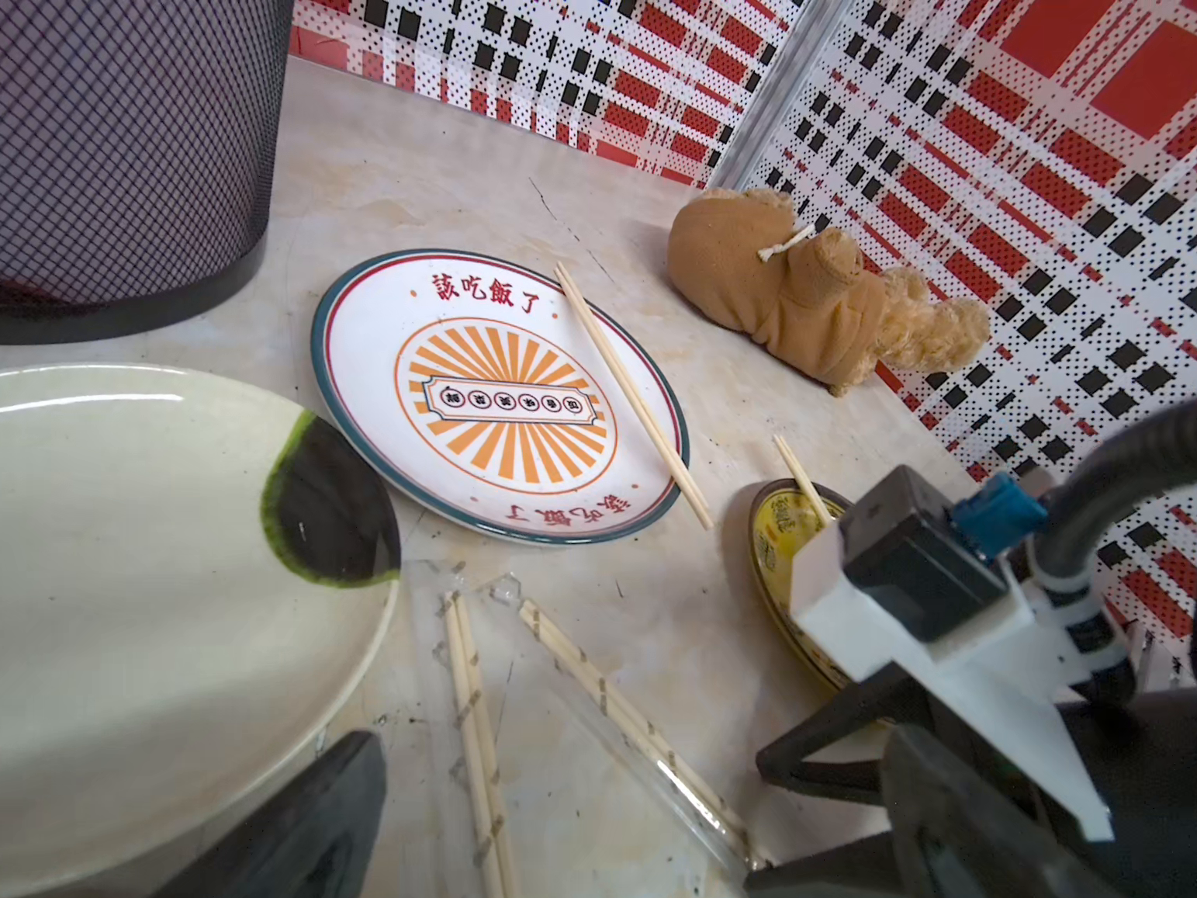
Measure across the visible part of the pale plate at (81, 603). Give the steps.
Actual span ≈ 14.8 cm
Opposite edges: (138, 365), (138, 855)
Apparent span = 855 - 365 = 490 px
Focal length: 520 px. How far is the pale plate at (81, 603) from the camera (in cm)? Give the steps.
Depth = focal length · actual span / apparent span = 520 · 14.8 / 490 = 15.7 cm
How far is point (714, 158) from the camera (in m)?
0.79
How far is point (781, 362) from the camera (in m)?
0.52
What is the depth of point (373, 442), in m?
0.21
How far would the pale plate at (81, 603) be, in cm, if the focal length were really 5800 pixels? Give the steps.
Depth = focal length · actual span / apparent span = 5800 · 14.8 / 490 = 175.2 cm
